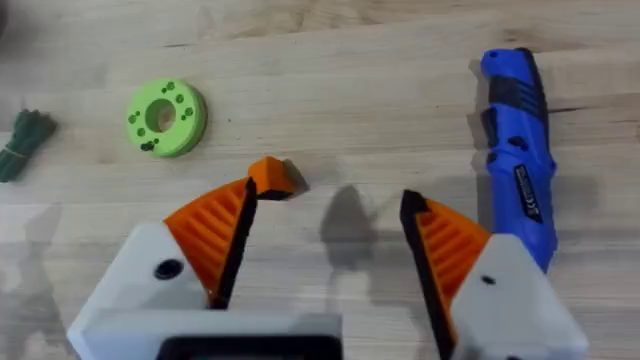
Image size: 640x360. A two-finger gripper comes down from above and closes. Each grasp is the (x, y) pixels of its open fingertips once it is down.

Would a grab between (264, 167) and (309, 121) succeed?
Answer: No

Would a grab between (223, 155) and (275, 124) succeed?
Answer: No

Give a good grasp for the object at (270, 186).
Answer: [[246, 191], [292, 160]]

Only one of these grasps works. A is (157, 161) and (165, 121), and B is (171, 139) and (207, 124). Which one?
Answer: A

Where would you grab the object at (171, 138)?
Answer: [[151, 163], [168, 120]]

